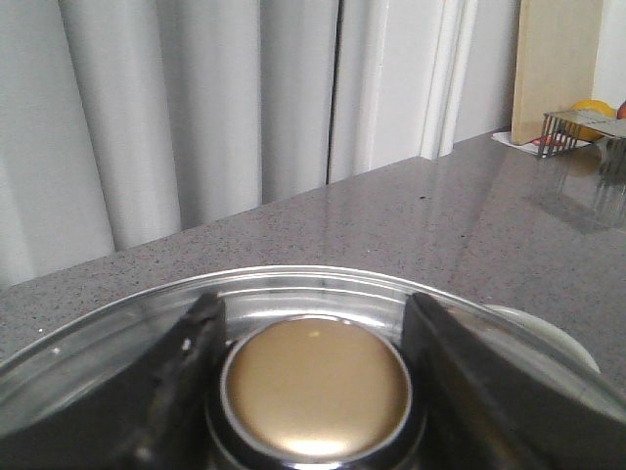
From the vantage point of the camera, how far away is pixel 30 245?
44.8 centimetres

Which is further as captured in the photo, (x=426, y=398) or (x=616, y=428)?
(x=426, y=398)

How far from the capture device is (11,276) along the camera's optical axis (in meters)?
0.439

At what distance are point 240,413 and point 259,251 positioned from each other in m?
0.417

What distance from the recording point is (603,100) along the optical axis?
1.012 m

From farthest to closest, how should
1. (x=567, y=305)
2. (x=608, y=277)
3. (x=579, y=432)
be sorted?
(x=608, y=277), (x=567, y=305), (x=579, y=432)

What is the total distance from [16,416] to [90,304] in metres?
0.257

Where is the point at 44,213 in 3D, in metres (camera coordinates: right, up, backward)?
(-0.245, 0.001, -0.443)

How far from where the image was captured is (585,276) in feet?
1.635

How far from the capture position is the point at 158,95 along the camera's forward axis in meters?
0.476

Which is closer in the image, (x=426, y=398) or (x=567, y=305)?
(x=426, y=398)

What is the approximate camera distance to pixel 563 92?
3.030 feet

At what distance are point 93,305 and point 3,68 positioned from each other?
19.9 centimetres

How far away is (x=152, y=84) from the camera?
46.7cm

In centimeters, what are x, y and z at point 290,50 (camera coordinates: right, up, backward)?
(-2.9, 20.2, -59.3)

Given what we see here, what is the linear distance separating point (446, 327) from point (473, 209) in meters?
0.562

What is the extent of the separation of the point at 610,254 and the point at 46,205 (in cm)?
58.4

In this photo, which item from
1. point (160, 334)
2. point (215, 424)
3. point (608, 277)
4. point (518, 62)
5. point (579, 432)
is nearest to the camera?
point (579, 432)

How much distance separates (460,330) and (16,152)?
1.392ft

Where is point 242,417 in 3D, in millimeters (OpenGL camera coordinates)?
(-13, -35, -85)

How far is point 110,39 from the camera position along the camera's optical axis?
437 millimetres

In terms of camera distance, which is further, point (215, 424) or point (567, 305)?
point (567, 305)

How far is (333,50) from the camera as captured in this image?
61.5 centimetres
